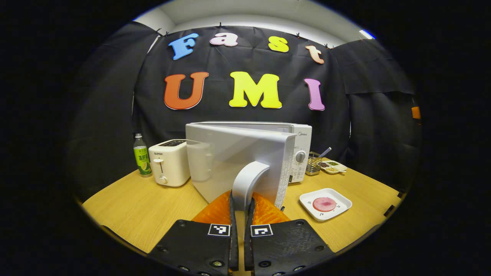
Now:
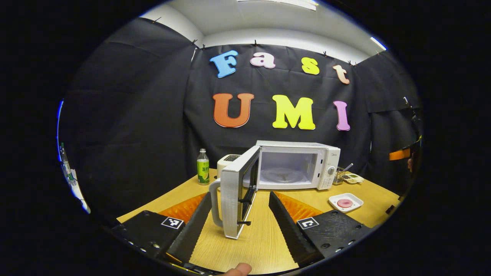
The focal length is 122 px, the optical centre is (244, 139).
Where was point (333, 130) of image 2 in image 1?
[304, 109]
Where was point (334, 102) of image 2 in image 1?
[305, 80]
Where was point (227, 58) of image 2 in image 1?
[186, 40]
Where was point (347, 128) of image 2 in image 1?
[321, 107]
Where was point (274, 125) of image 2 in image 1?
[230, 103]
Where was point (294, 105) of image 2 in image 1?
[256, 82]
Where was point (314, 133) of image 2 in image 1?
[280, 112]
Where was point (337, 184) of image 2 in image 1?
[312, 174]
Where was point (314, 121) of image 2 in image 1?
[281, 99]
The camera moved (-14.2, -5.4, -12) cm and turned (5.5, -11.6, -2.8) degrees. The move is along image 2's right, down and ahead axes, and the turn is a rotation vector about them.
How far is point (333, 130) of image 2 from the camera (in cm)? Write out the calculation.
Same point in image 1: (304, 109)
Lens distortion: too large to triangulate
Estimated depth ≈ 78.3 cm
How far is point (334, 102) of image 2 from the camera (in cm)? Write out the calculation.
Same point in image 1: (305, 80)
Lens distortion: too large to triangulate
Estimated depth ≈ 78.1 cm
